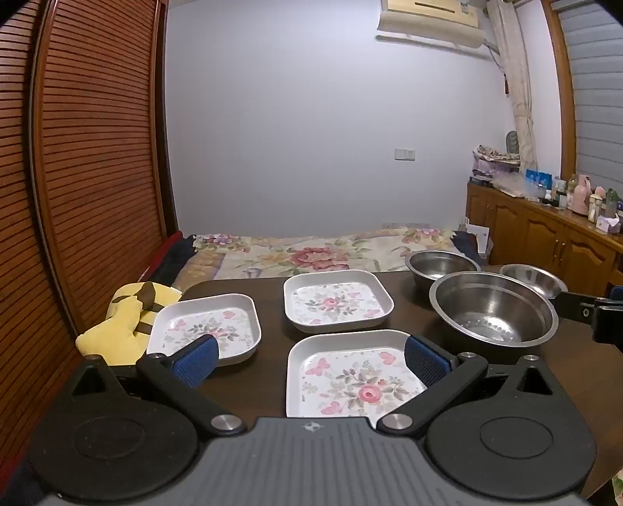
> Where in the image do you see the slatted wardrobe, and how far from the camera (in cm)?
[97, 156], 71.4 cm
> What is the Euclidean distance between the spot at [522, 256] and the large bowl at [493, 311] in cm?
159.0
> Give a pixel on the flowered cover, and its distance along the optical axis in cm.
[312, 253], 138.7 cm
